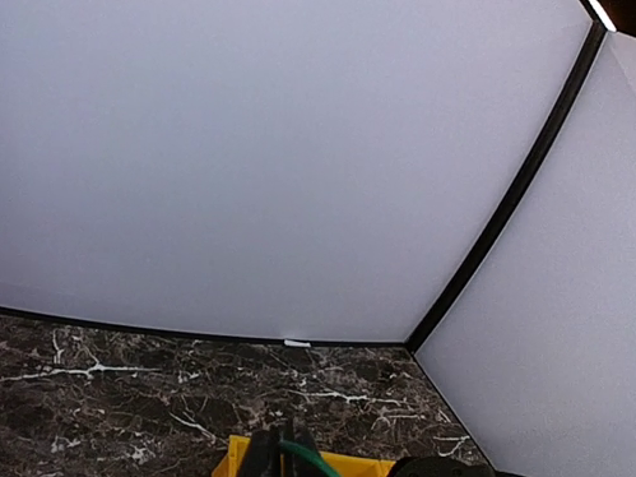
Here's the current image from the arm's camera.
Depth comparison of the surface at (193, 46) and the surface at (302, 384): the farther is the surface at (302, 384).
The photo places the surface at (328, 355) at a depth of 92.1 cm.
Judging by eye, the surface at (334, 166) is 72.9 cm from the camera.
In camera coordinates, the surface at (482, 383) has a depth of 97.7 cm.
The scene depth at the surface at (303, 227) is 77.5 cm.
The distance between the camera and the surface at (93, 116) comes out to 51.2 cm.
